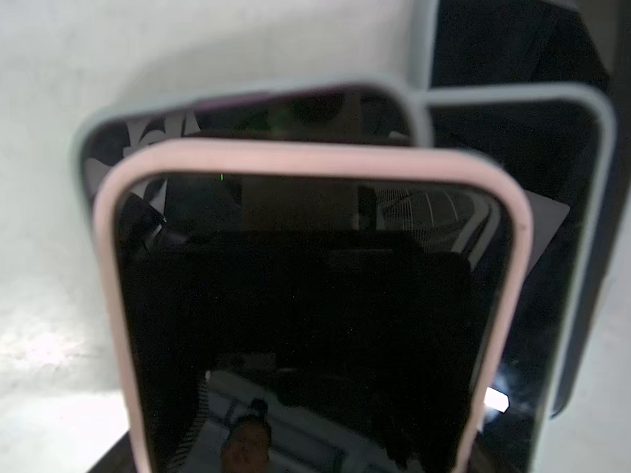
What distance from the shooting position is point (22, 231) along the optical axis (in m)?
0.079

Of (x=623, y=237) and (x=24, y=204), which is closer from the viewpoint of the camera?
(x=24, y=204)

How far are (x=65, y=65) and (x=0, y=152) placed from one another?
2.2 cm

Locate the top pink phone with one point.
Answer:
(301, 327)

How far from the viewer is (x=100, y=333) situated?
0.299 ft

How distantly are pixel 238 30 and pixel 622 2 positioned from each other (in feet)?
0.307

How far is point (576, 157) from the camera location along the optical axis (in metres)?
0.092

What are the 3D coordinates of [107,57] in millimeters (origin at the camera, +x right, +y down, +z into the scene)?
(-43, -35, 73)

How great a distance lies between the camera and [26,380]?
90 mm

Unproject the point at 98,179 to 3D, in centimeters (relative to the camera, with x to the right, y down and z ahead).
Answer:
(-4.9, -1.2, 7.9)

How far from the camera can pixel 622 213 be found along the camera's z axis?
102 mm

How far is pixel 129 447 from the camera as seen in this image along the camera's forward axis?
0.221 ft

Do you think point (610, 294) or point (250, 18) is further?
point (610, 294)

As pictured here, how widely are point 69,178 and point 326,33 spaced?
0.066 meters

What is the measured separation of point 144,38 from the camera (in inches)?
2.89

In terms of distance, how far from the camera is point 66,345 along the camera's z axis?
90mm

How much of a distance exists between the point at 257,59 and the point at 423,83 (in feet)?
0.127
